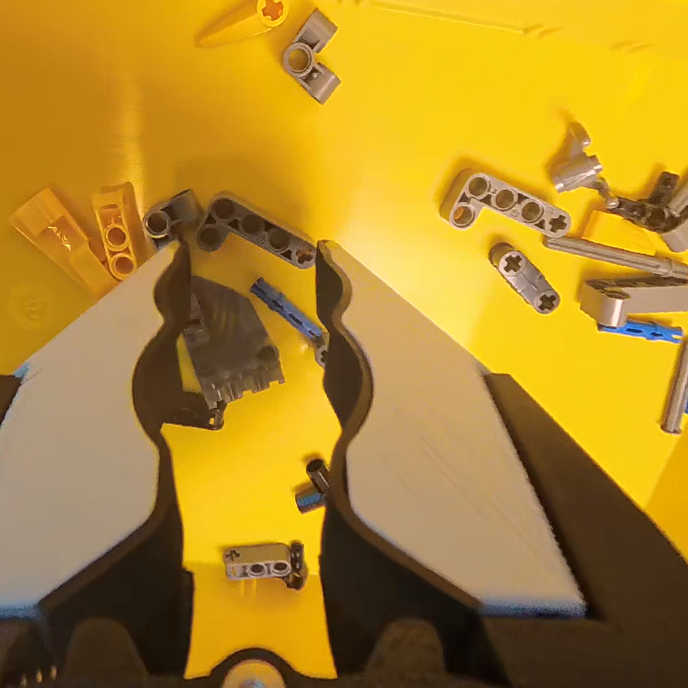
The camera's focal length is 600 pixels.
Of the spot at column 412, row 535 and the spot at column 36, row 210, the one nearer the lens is the spot at column 412, row 535.
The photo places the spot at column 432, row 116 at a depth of 155 mm.
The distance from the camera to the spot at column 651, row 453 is 215 mm.
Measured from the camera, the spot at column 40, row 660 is 61 mm away.
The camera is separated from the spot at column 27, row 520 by 68 mm.
